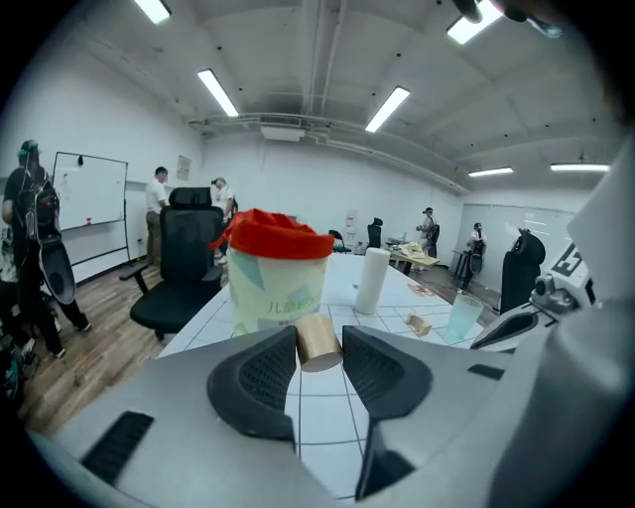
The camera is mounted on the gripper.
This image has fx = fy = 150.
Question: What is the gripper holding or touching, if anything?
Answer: The gripper is holding a small tan cylinder between its two black fingers.

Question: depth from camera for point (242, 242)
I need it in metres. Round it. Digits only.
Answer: 0.2

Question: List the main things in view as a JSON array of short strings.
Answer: ["black gripper fingers", "tan cylinder", "pale green bin with red liner", "white cylindrical object", "translucent pale blue cup", "small tan object", "table with white tiled surface", "office chairs", "whiteboards", "people", "ceiling lights", "wood-look floor"]

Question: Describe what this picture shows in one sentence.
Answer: A wide-angle view from a gripper shows a white tiled tabletop with a red-lined bin and a few small items, in a bright room with office chairs, whiteboards and several people in the background.

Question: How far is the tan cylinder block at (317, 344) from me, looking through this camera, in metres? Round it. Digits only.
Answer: 0.1

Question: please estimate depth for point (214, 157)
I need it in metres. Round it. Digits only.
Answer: 3.2

